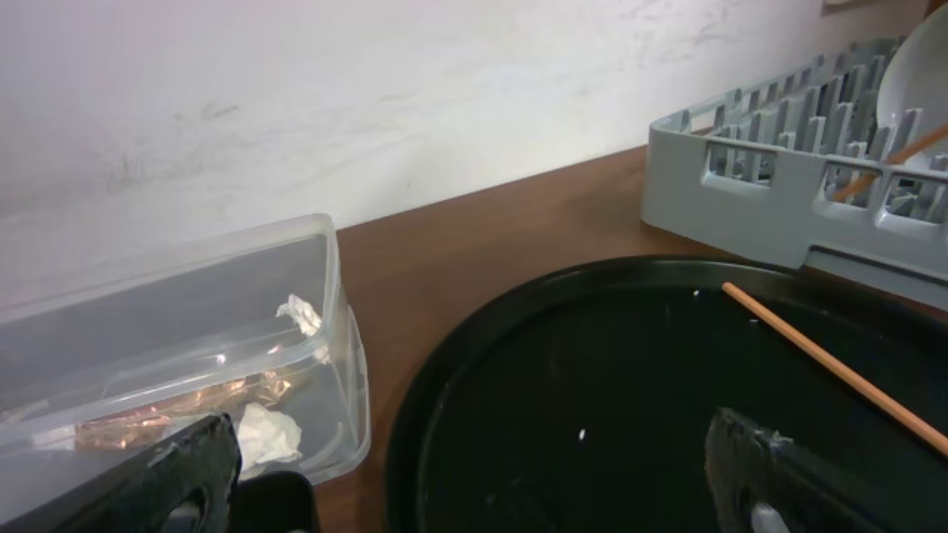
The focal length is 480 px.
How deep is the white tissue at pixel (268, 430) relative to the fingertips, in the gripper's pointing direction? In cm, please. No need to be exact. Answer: 15 cm
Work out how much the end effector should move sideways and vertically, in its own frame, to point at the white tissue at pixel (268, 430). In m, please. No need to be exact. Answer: 0.12 m to the left and 0.14 m down
